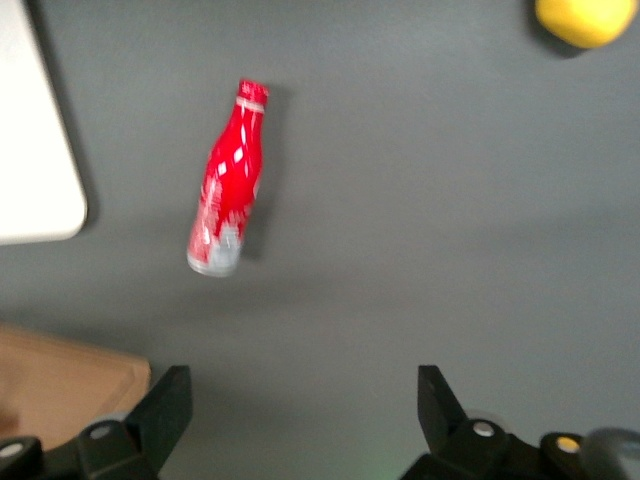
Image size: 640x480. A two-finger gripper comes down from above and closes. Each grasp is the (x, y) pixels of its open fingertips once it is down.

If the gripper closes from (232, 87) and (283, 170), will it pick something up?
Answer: No

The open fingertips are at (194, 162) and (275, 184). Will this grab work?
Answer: Yes

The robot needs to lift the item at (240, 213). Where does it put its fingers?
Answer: [[198, 167], [269, 188]]

